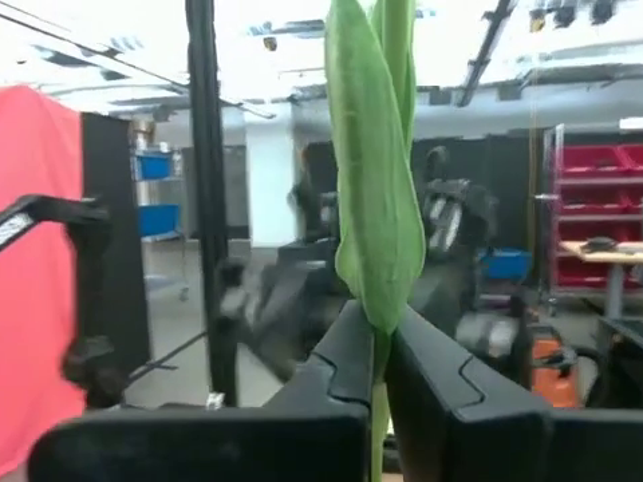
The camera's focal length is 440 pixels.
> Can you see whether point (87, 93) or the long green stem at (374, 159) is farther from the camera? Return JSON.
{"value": "point (87, 93)"}
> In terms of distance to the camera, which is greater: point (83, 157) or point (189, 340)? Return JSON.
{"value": "point (189, 340)"}
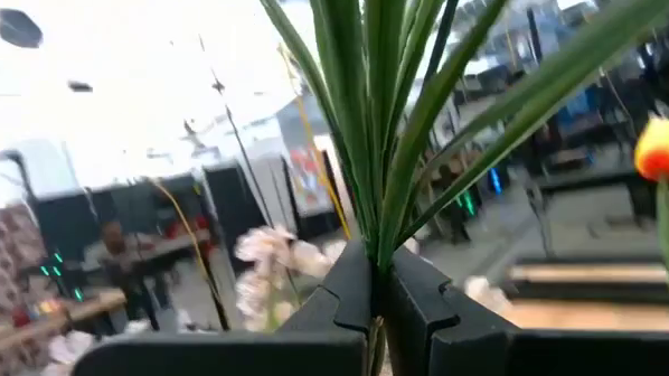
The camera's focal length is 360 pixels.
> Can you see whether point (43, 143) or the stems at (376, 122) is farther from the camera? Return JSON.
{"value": "point (43, 143)"}
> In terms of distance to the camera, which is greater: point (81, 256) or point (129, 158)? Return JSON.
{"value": "point (129, 158)"}
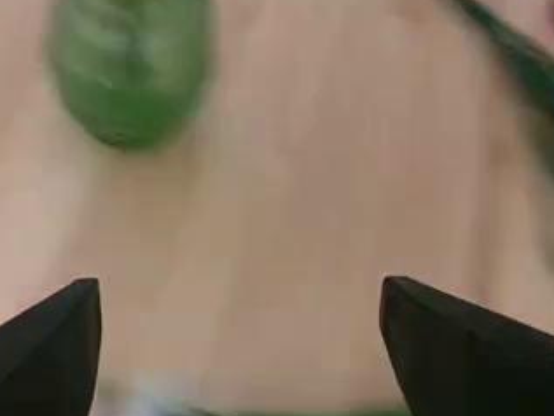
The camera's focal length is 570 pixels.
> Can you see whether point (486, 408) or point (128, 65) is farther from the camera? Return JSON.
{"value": "point (128, 65)"}
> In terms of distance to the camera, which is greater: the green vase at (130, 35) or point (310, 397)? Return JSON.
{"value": "point (310, 397)"}
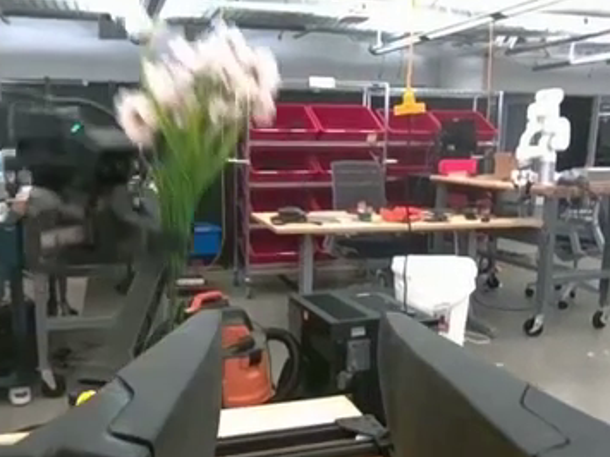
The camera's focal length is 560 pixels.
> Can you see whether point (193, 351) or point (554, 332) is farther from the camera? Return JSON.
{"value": "point (554, 332)"}
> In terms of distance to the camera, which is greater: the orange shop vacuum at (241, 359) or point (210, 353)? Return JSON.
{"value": "orange shop vacuum at (241, 359)"}
